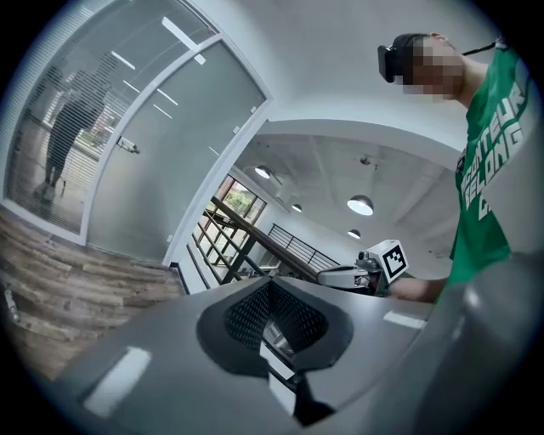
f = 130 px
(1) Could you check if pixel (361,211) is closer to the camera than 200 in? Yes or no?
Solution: Yes
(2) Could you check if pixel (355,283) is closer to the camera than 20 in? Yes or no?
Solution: Yes
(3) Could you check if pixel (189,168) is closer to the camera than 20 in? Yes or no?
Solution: No
